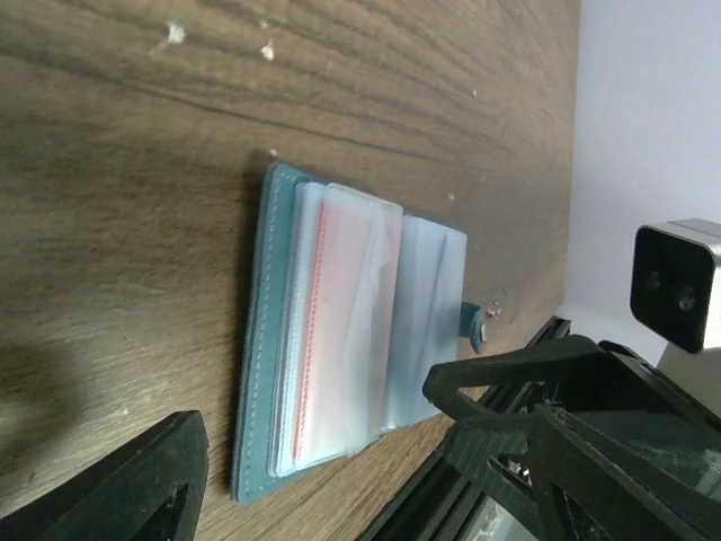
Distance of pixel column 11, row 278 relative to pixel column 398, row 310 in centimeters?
13.9 cm

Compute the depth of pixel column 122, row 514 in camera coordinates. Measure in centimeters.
6.4 cm

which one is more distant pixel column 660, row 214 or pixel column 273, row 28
Pixel column 660, row 214

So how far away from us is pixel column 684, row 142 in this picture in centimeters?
61.6 cm

